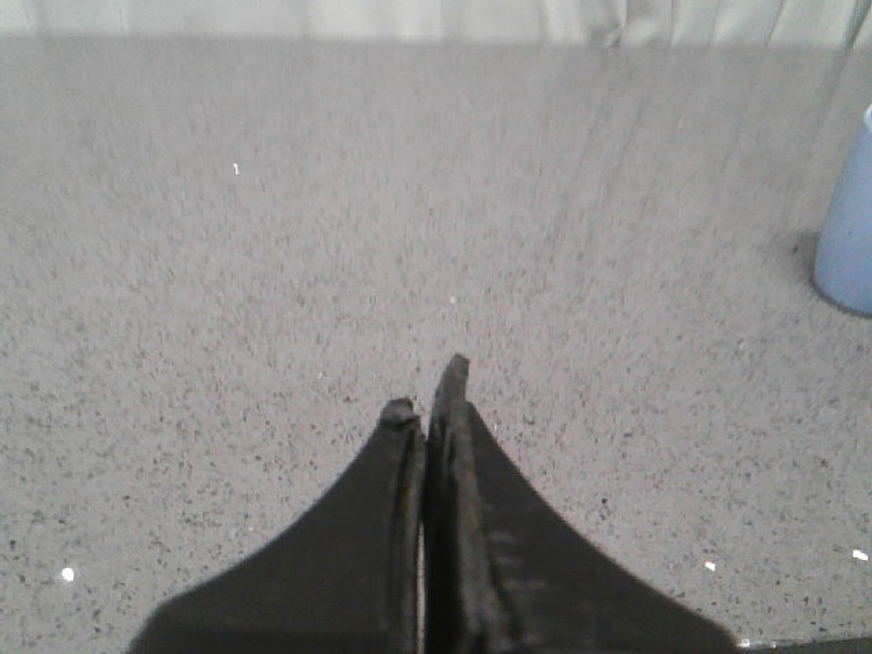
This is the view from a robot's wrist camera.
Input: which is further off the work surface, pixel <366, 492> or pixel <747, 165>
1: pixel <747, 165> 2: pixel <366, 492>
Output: 2: pixel <366, 492>
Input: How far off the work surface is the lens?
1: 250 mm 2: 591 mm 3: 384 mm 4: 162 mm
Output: 1: 250 mm
